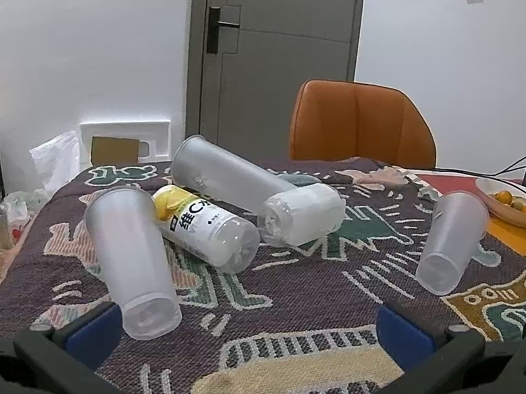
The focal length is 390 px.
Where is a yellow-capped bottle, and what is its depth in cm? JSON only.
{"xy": [208, 229], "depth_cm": 40.7}
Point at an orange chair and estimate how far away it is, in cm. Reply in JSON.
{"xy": [362, 125], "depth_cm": 108.5}
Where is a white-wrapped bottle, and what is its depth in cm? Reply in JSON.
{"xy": [302, 213], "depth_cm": 45.6}
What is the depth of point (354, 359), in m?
0.320
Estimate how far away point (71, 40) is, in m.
1.575
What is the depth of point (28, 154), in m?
1.742
